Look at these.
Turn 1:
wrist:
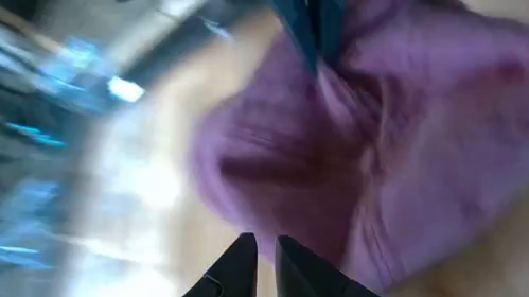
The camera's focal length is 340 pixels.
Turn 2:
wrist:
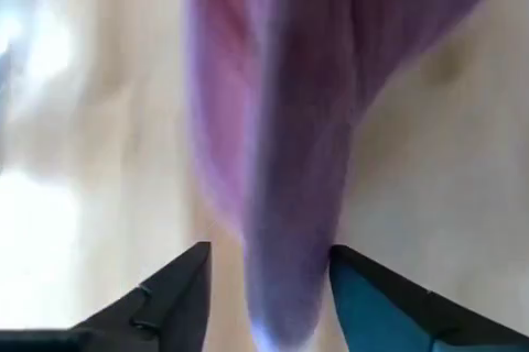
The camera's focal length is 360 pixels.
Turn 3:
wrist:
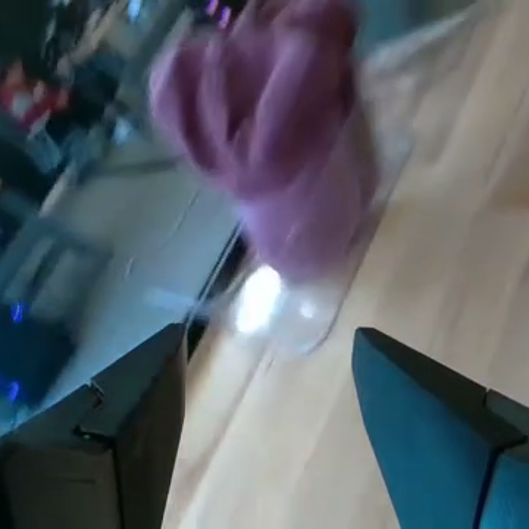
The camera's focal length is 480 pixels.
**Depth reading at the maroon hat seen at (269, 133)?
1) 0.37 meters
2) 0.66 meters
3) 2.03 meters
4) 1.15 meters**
1

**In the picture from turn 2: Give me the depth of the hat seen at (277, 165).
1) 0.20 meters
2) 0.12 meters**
2

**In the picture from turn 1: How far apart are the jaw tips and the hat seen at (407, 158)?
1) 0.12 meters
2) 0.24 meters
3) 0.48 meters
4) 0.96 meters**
1

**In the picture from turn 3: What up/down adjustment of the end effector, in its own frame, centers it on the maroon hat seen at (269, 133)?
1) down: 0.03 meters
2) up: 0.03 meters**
2

